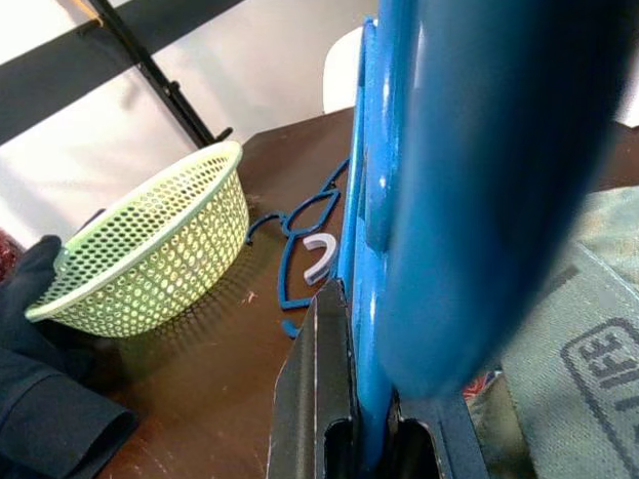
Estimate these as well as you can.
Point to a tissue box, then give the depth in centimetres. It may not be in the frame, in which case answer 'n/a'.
n/a
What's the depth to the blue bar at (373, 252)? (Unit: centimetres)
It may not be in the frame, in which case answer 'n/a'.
It's about 6.6 cm away.
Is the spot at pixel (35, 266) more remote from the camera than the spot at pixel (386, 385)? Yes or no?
yes
